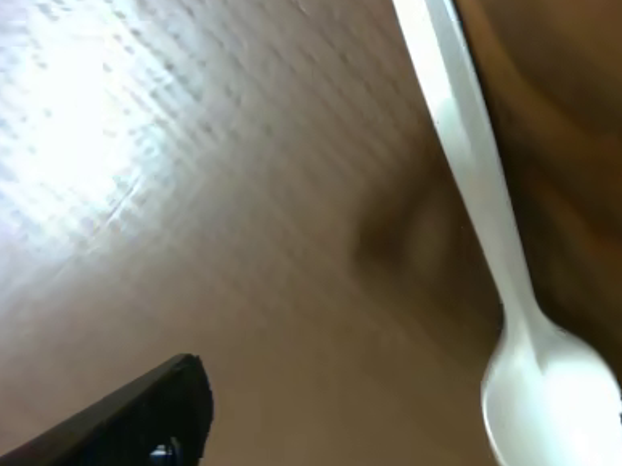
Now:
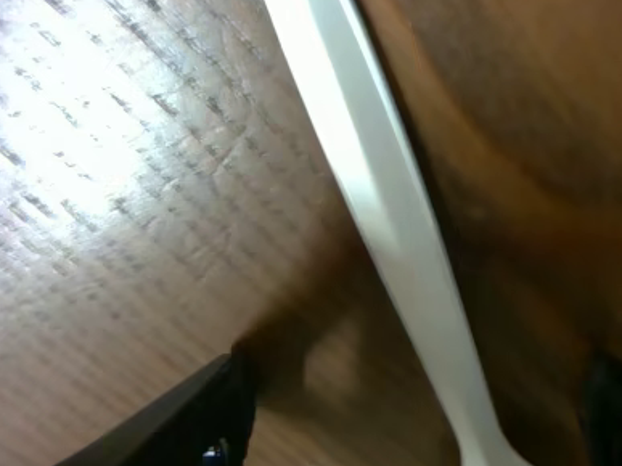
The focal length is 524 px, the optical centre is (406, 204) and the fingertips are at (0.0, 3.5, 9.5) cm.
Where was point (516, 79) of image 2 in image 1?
[550, 41]
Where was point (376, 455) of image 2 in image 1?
[441, 328]
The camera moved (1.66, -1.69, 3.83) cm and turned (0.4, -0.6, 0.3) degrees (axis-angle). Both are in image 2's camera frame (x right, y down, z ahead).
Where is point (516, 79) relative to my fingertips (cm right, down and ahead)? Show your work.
Match in image 1: (550, 41)
Lens distortion: small
Corrected for the turn = (550, 41) rotated by (-0.4, 0.6, -0.3) degrees = (555, 44)
Disparity in x = 555 − 516 = 39 px
Pixels from centre = 555 − 406 = 149 px
Depth = (focal length × move right − pixels from centre × move ahead) / disparity = (524 × 1.66 − 149 × 3.83) / 39 = (869.84 − 570.67) / 39 = 299.17 / 39 = 7.7 cm
Right of the camera = (x − centre x) × depth / focal length = (516 − 406) × 7.7 / 524 = 1.6 cm
Down from the camera = (y − centre y) × depth / focal length = (79 − 204) × 7.7 / 524 = -1.8 cm
Offset = (right, down, depth) − fingertips = (1.6, -1.8, 7.7) − (0.0, 3.5, 9.5) = (1.6, -5.3, -1.8) cm
Is that point where the fingertips would close? no
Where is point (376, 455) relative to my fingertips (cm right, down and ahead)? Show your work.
Match in image 1: (441, 328)
Lens distortion: small
Corrected for the turn = (441, 328) rotated by (-0.4, 0.6, -0.3) degrees = (447, 332)
Disparity in y = 332 − 455 = -123 px
Pixels from centre = 332 − 204 = 128 px
Depth = (focal length × move down − pixels from centre × move ahead) / disparity = (524 × (-1.69) − 128 × 3.83) / (-123) = (-885.56 − 490.24) / (-123) = -1375.8 / (-123) = 11.2 cm
Right of the camera = (x − centre x) × depth / focal length = (376 − 406) × 11.2 / 524 = -0.6 cm
Down from the camera = (y − centre y) × depth / focal length = (455 − 204) × 11.2 / 524 = 5.4 cm
Offset = (right, down, depth) − fingertips = (-0.6, 5.4, 11.2) − (0.0, 3.5, 9.5) = (-0.6, 1.9, 1.7) cm
Is that point where the fingertips would close? no
